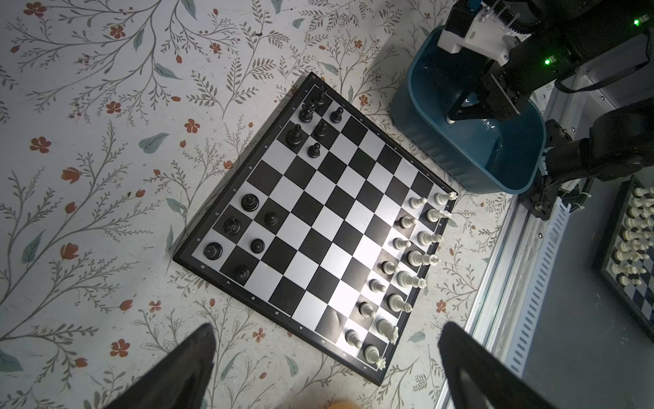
Input: Quick one: the board located at (337, 198) narrower than 150 mm? Answer in JSON.
Output: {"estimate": false}
Input: From the board located at (337, 198), in which camera directions and by how much does the white pawn located at (416, 202) lie? Left/right, up/down, forward/back please. Measure in mm. Use signs: + is right and up and forward. Answer in JSON.
Output: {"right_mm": 115, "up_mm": -5, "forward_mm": 24}
